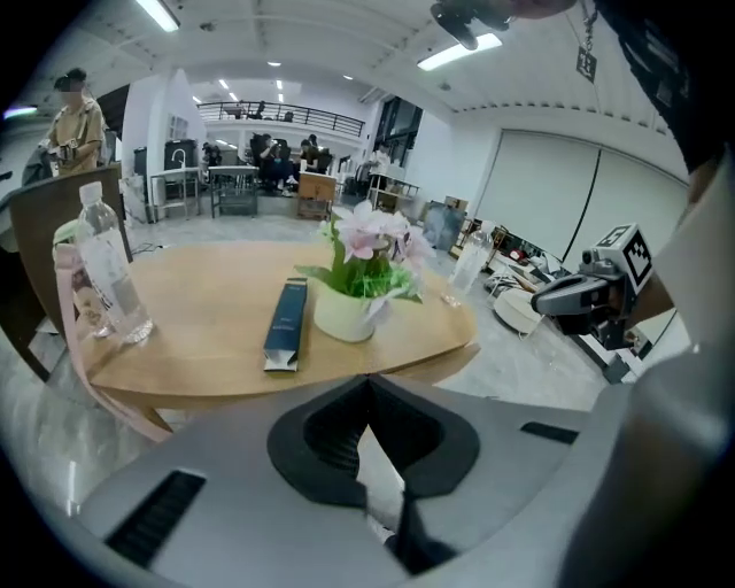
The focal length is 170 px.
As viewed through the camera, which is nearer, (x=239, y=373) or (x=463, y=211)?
(x=239, y=373)

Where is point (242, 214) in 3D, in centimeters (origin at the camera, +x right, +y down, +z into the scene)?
(-205.9, -132.1, 243.8)

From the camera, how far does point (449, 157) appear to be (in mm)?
2910

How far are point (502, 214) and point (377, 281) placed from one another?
3500 millimetres

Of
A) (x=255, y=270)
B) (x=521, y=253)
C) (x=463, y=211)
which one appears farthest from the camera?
(x=463, y=211)

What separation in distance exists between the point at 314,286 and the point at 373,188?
12.677 feet

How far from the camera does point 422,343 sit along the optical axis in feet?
0.990

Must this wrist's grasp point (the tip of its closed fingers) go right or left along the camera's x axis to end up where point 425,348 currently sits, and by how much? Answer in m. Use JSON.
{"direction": "right", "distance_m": 0.101}

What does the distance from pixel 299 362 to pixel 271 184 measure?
3.753m

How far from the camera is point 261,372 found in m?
0.189

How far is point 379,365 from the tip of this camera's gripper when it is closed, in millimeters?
148

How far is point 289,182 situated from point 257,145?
3.224ft

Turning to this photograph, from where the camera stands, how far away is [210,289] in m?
0.277

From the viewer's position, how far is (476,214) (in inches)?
112.13

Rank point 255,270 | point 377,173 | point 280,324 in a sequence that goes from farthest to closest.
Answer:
point 377,173 > point 255,270 > point 280,324

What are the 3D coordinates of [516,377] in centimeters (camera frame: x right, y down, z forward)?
(95.2, 53.7, 81.7)

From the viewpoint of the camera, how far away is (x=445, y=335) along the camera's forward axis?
1.089ft

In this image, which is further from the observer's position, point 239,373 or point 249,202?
point 249,202

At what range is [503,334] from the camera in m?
1.167

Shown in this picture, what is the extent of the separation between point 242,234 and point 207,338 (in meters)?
2.027

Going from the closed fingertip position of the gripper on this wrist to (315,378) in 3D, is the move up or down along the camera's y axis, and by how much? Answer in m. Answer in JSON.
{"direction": "down", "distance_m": 0.059}

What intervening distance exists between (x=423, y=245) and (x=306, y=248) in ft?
1.470

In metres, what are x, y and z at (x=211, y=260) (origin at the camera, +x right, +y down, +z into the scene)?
(-0.400, -0.084, 0.364)

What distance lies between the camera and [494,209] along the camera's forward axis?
8.226ft

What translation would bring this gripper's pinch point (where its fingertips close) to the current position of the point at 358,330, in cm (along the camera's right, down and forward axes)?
(-1.7, 0.4, 14.4)

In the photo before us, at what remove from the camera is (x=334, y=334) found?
262mm

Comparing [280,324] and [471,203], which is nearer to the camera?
[280,324]
